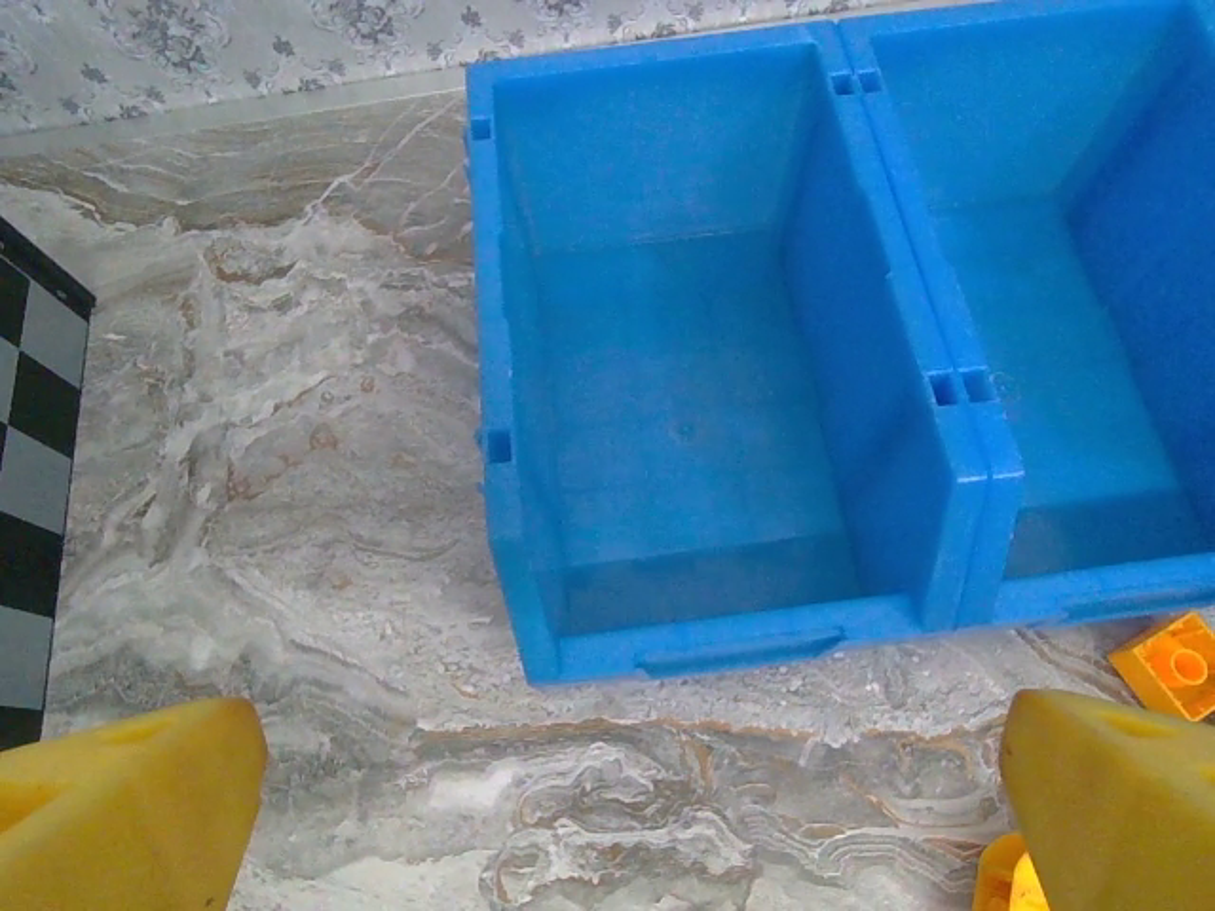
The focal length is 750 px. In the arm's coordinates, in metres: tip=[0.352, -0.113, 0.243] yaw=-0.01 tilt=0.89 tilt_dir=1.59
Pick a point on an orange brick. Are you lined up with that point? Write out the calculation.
Orange brick: pixel (1170, 665)
Where the gripper would land if lowered straight down: (643, 786)
Gap right in the image ≈ 0.206 m
Gap up in the image ≈ 0.042 m
Image right, in the arm's axes = (cos(yaw), sin(yaw)) = (cos(-0.01), sin(-0.01)) = (1.000, -0.010)
Image up, in the arm's axes = (-sin(yaw), cos(yaw)) = (0.010, 1.000)
Move = gap right × image right + gap up × image up = 0.206 × (1.000, -0.010) + 0.042 × (0.010, 1.000) = (0.206, 0.040) m
Target = tip + move = (0.352, -0.113) + (0.206, 0.040) = (0.558, -0.073) m
Length of the move = √(0.206² + 0.040²) = 0.210 m
Lined up (within 0.02 m)? 0.210 ≥ 0.02, so no
